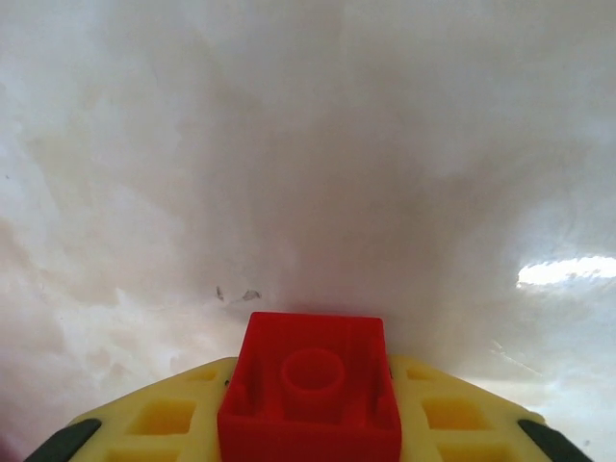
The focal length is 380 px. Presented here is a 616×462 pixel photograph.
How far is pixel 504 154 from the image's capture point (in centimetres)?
7.5

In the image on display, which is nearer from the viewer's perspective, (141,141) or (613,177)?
(613,177)

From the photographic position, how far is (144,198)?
0.10 m

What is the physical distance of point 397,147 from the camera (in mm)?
79

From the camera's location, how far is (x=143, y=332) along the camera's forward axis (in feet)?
0.40

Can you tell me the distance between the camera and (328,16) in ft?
0.24

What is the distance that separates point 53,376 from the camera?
5.61 inches

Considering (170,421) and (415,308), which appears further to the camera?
(415,308)

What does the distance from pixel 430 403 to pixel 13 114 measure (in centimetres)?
12.5

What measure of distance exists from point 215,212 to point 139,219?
2.4 cm

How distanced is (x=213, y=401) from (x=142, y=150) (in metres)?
0.06

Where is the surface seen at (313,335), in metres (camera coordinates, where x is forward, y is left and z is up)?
(0.085, -0.001, -0.023)

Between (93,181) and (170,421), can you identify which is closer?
(170,421)

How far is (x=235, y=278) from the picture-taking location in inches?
4.06

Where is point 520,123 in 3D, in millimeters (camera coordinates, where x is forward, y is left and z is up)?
(72, -41, 21)

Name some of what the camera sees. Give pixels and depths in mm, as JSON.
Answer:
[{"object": "red brick", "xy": [310, 385], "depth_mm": 76}]

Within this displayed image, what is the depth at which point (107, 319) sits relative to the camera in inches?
4.82

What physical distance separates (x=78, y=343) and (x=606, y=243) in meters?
0.15
